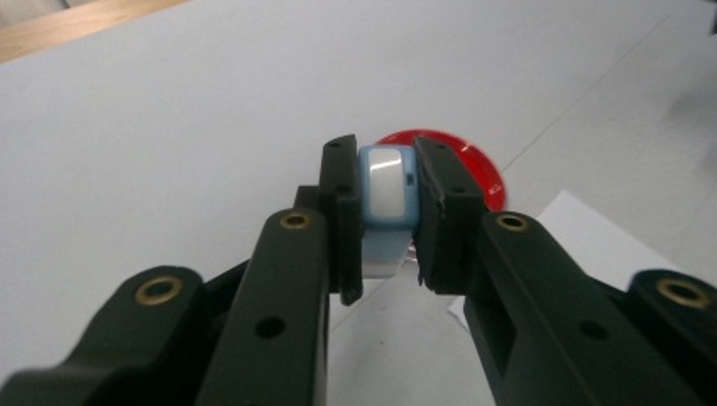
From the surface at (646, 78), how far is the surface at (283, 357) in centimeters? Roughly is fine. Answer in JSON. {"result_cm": 35}
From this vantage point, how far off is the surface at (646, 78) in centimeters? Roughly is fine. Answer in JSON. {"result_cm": 28}
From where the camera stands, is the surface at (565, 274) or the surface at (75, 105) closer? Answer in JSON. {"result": "surface at (565, 274)"}
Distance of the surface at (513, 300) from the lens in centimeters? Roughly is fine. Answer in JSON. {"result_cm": 6}
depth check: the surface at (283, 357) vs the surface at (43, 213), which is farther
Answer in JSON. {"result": "surface at (43, 213)"}
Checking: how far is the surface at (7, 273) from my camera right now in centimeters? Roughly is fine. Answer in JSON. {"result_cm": 16}
